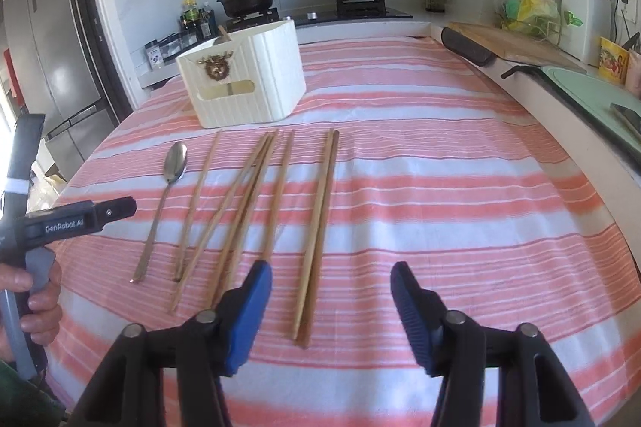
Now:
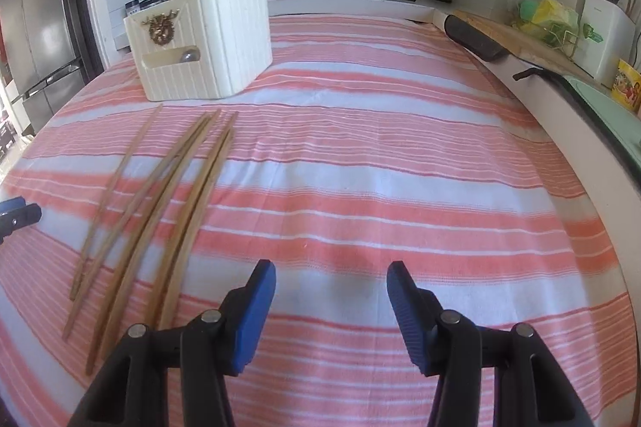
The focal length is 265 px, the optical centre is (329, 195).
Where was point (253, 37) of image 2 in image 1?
[292, 70]
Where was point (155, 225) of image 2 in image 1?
[251, 213]
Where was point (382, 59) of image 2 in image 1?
[395, 77]
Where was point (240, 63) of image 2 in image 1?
[286, 92]
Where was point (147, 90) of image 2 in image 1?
[202, 119]
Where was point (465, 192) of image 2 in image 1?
[472, 166]
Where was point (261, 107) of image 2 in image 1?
[311, 125]
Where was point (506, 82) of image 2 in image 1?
[497, 81]
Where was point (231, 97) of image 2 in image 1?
[282, 119]
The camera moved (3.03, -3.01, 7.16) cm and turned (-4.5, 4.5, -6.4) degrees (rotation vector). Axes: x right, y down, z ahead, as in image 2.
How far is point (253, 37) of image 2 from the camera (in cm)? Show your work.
Same point in image 1: (292, 70)
Lens distortion: too large to triangulate
Estimated depth ≈ 25.4 cm
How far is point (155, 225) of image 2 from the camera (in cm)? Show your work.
Same point in image 1: (251, 213)
Lens distortion: too large to triangulate
Estimated depth ≈ 14.7 cm
